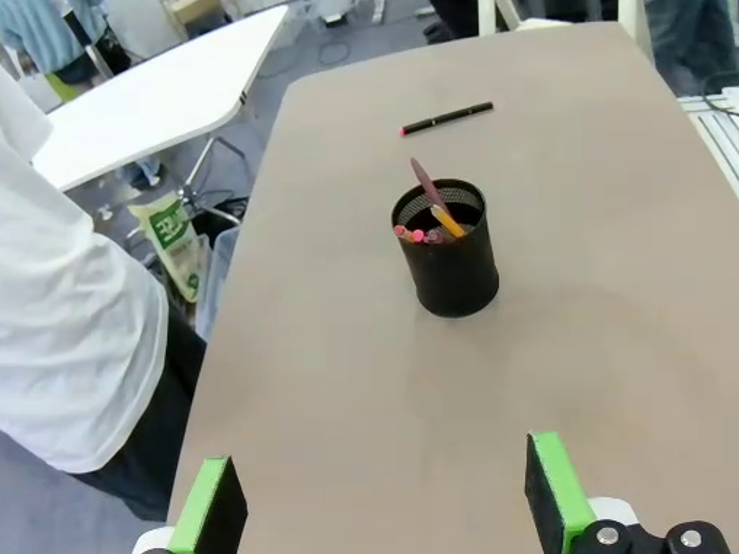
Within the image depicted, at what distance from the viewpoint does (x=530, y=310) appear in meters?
0.468

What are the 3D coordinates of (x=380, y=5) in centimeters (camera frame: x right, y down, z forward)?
(7.0, -190.0, 334.4)

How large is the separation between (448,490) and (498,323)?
0.529 feet

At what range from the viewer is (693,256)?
44.6 centimetres

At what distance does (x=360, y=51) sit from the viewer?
2.991 meters

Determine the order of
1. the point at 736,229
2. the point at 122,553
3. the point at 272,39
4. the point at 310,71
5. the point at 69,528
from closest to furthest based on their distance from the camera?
the point at 736,229
the point at 272,39
the point at 122,553
the point at 69,528
the point at 310,71

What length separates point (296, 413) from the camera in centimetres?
47.3

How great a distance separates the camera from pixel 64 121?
4.537 ft

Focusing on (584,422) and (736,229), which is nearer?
(584,422)

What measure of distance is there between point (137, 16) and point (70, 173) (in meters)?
3.918

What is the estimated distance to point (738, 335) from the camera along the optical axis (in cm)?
38.1

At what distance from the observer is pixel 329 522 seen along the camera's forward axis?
0.395m

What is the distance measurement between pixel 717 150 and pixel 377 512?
0.739 m

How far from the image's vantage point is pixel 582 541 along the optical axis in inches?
3.47

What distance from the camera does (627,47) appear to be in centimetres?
70.7

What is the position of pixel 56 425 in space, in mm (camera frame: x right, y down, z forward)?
(-413, 187, 586)

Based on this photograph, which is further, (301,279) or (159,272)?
(159,272)

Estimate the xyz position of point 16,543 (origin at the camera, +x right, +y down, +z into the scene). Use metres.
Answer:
(-1.401, 1.014, 1.546)

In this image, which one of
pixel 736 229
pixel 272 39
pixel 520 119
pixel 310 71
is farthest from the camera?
pixel 310 71

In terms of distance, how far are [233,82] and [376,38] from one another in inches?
91.15

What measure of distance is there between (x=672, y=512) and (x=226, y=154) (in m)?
2.760

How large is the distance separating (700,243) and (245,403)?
48.1cm

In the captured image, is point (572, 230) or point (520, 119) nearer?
point (572, 230)
